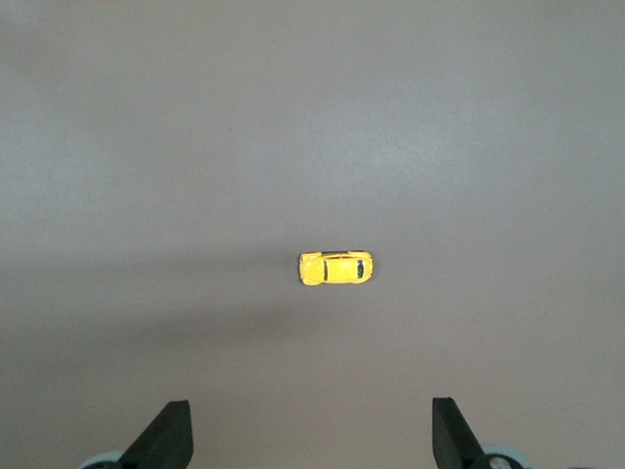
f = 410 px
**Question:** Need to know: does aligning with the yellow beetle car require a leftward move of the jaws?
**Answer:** no

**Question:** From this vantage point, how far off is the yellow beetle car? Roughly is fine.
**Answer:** 23 in

